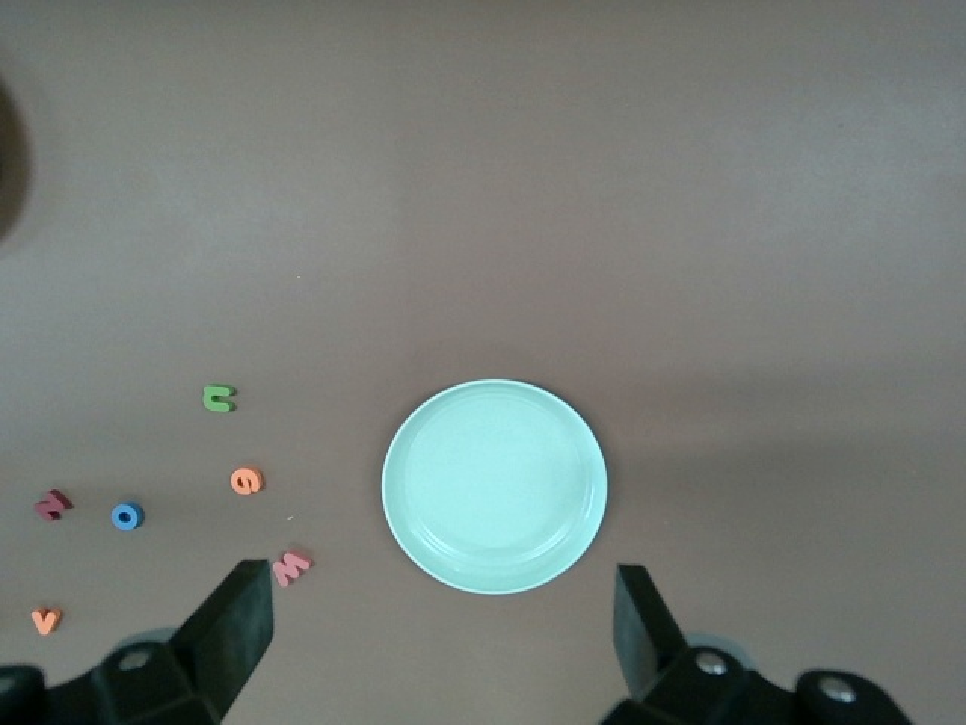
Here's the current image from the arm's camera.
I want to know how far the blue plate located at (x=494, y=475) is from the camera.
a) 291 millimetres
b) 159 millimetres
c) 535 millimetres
c

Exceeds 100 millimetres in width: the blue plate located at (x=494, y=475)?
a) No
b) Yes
b

